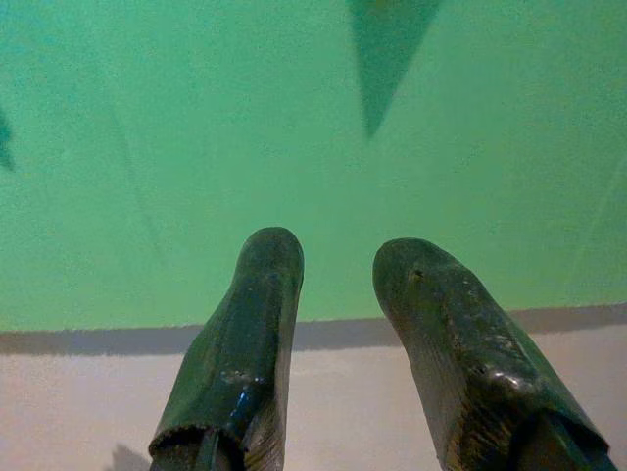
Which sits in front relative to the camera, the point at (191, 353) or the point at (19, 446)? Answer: The point at (191, 353)
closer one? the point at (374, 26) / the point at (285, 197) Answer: The point at (374, 26)
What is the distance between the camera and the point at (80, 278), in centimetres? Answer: 22.6 centimeters
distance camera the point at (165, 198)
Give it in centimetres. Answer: 19.6 centimeters
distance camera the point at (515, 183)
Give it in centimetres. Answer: 19.7 centimeters
